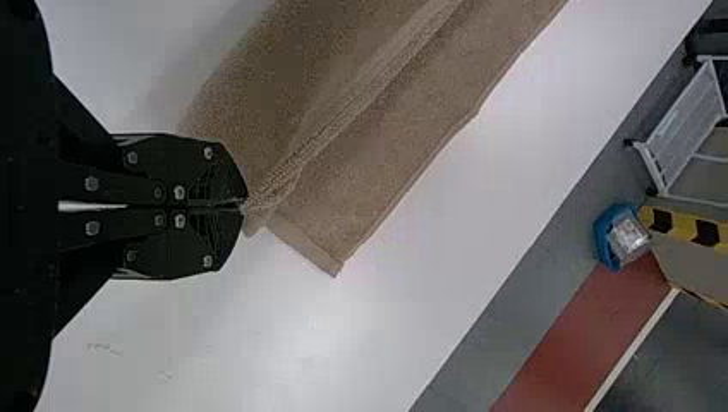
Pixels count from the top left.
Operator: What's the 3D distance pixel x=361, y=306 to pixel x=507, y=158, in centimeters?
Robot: about 21 cm
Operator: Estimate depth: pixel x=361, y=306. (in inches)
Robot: about 14 in
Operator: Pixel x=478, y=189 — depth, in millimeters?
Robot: about 383 mm
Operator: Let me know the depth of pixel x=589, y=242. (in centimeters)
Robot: about 190 cm
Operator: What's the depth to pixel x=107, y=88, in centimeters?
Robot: about 23 cm
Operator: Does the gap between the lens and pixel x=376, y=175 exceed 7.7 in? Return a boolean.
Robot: true
